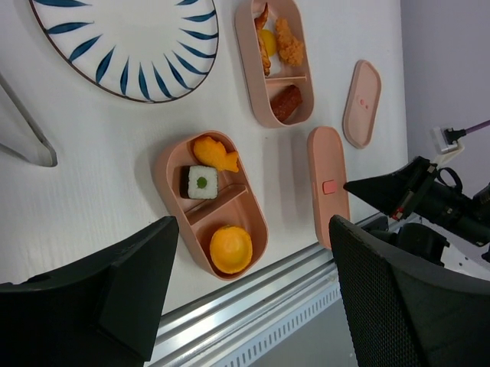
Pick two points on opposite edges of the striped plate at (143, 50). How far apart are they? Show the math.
True span ≈ 18.2 cm
Edges: (57, 51), (217, 51)
Span in the image = 217 − 57 = 160 px
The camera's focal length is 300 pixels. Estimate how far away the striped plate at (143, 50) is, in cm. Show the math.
Depth = focal length × true span ÷ span in the image = 300 × 18.2 ÷ 160 = 34.1 cm
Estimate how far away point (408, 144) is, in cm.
81.8
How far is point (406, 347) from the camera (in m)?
0.07
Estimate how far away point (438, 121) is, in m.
0.76
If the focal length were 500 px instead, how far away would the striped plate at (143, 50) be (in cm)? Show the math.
Depth = focal length × true span ÷ span in the image = 500 × 18.2 ÷ 160 = 56.9 cm
